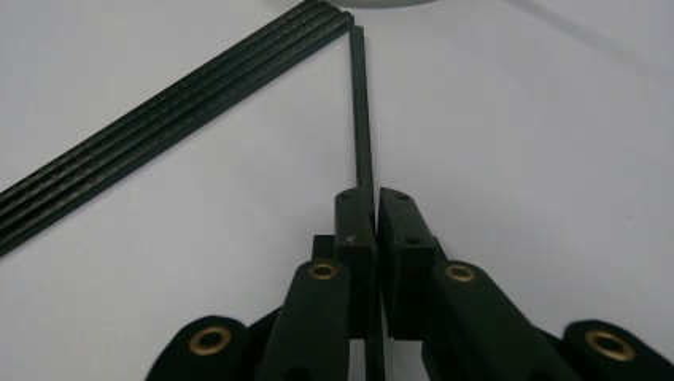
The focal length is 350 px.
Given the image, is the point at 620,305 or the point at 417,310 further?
the point at 620,305

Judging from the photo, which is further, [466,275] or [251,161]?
[251,161]

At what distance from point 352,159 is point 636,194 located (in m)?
0.099

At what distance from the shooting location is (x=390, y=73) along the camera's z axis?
0.147m

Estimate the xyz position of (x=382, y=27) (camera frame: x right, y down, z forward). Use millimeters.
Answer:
(21, -75, 159)

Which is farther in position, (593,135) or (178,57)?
(178,57)

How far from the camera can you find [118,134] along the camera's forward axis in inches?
5.23

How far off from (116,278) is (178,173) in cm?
4.1

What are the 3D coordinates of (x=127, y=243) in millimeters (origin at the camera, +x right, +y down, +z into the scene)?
(-71, 18, 117)

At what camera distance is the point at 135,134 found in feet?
0.434

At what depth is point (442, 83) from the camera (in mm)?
143

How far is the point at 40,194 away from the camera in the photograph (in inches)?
4.82

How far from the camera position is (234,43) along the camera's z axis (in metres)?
0.157

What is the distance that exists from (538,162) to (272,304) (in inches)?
4.15

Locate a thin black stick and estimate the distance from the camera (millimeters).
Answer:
(361, 119), 135 millimeters

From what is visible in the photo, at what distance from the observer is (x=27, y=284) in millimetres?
112

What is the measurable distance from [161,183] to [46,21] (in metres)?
0.120

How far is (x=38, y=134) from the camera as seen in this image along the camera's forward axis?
139 mm
